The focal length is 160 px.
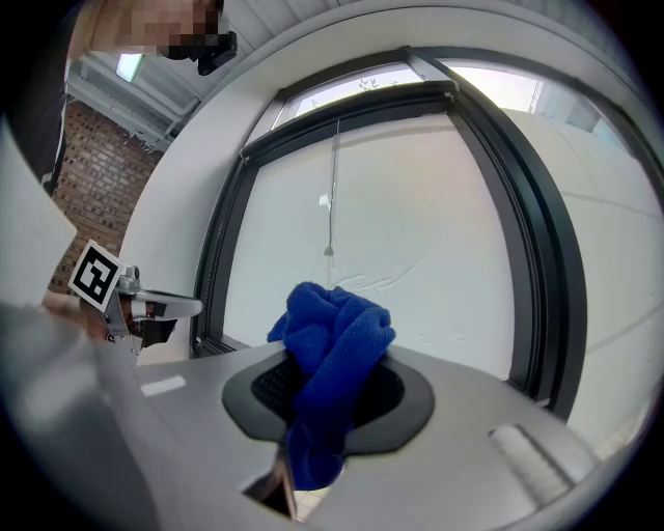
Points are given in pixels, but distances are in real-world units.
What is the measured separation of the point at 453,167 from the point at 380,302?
376 mm

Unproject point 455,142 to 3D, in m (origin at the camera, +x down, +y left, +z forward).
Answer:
(-0.333, -0.343, 0.302)

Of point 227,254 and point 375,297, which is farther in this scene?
point 227,254

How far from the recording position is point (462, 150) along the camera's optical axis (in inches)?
11.45

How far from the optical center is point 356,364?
0.07m

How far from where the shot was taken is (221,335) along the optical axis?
0.45 metres

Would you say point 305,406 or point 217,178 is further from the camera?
point 217,178

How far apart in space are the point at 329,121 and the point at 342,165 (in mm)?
167

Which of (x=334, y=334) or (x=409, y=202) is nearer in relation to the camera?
(x=334, y=334)

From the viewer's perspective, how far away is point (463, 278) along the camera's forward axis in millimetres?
245

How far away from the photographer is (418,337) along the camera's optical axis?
0.25 metres

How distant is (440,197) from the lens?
297 millimetres

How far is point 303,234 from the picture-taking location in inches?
16.62

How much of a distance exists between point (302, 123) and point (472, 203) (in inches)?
22.51

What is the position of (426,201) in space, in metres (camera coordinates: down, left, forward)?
(-0.137, -0.213, 0.308)

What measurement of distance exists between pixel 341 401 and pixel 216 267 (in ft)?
1.91

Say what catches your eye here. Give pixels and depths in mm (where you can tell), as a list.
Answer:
- blue cloth [333,342]: 76 mm
- thin cord [333,188]

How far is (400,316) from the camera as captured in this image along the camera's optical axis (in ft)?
0.91
